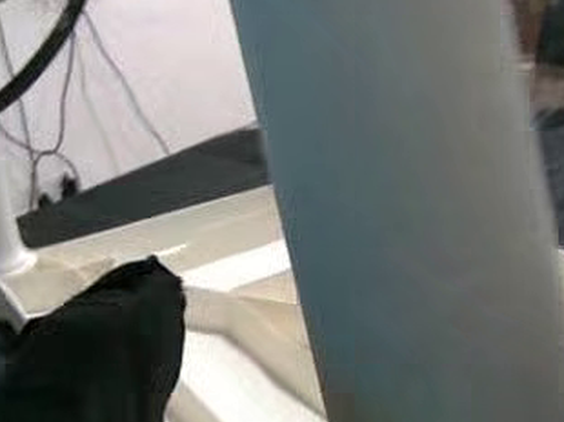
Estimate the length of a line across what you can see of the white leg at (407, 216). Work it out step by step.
Real size: about 3.4 cm
Edge pixels: (290, 244), (543, 185)
Size in pixels = sqrt((543 - 290)^2 + (244 - 185)^2) = 260 px
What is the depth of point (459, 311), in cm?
8.5
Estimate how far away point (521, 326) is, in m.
0.084
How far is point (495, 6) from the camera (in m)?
0.087
